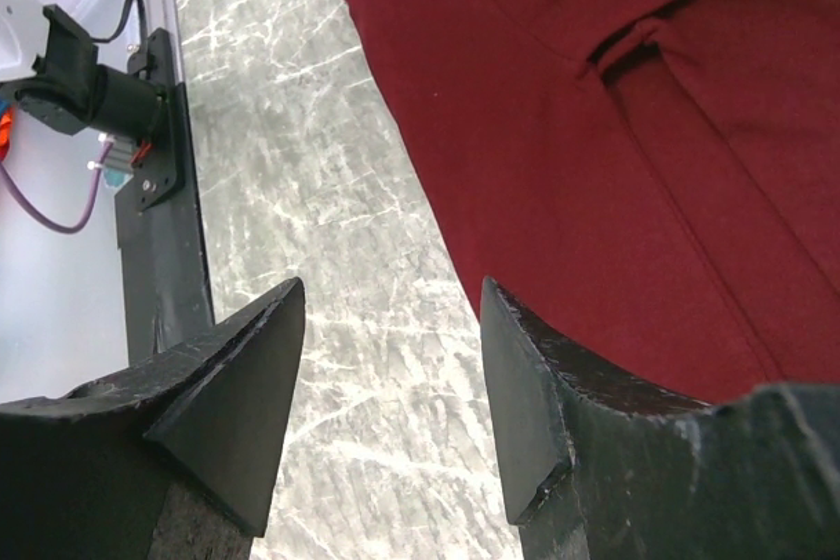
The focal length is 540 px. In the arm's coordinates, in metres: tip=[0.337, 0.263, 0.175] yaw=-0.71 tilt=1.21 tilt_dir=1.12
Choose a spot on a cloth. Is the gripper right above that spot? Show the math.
Cloth: at (606, 71)
Where the gripper would land: (575, 326)
Offset right in the image ≈ 0.029 m
Offset up in the image ≈ 0.132 m
Image right, in the arm's axes = (cos(yaw), sin(yaw)) = (cos(-0.71), sin(-0.71)) = (0.758, -0.652)
Image up, in the arm's axes = (-sin(yaw), cos(yaw)) = (0.652, 0.758)
Move = offset right * image right + offset up * image up = 0.029 * (0.758, -0.652) + 0.132 * (0.652, 0.758) = (0.108, 0.081) m
Target = tip + move = (0.337, 0.263) + (0.108, 0.081) = (0.445, 0.344) m
Distance to move = sqrt(0.108^2 + 0.081^2) = 0.135 m
Lined up (within 0.02 m)? 0.135 >= 0.02, so no
